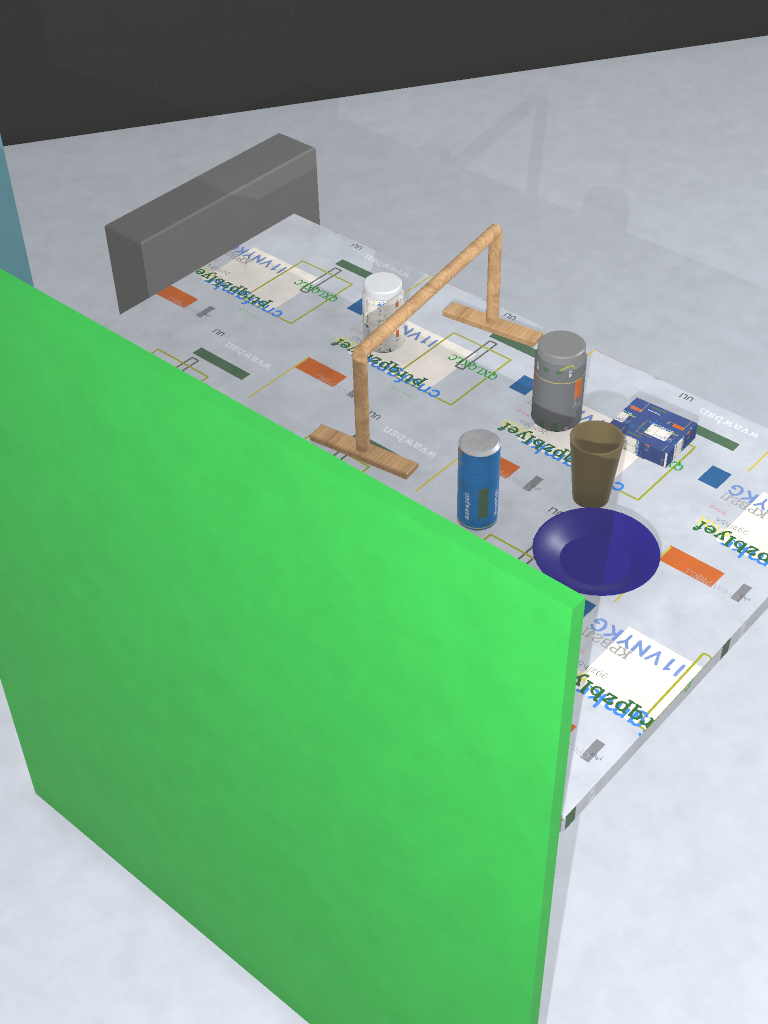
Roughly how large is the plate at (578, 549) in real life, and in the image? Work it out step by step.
Real span ≈ 15.6 cm
Opposite edges: (533, 546), (659, 557)
Span in pixels = √((659 - 533)² + (557 - 546)²) = 126 px
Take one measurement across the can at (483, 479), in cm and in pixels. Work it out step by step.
Real span ≈ 5.0 cm
Opposite edges: (458, 479), (498, 480)
Span in pixels = √((498 - 458)² + (480 - 479)²) = 40 px
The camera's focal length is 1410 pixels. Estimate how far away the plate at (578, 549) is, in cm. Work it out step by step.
Distance = focal length × real span / span in pixels = 1410 × 15.6 / 126 = 174.6 cm
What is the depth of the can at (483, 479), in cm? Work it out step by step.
Distance = focal length × real span / span in pixels = 1410 × 5.0 / 40 = 176.2 cm
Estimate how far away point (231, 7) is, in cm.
435.9
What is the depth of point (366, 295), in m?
2.061
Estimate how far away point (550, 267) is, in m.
3.879
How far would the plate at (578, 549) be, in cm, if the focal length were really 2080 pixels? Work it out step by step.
Distance = focal length × real span / span in pixels = 2080 × 15.6 / 126 = 257.5 cm
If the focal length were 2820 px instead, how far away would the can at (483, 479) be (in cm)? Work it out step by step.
Distance = focal length × real span / span in pixels = 2820 × 5.0 / 40 = 352.5 cm
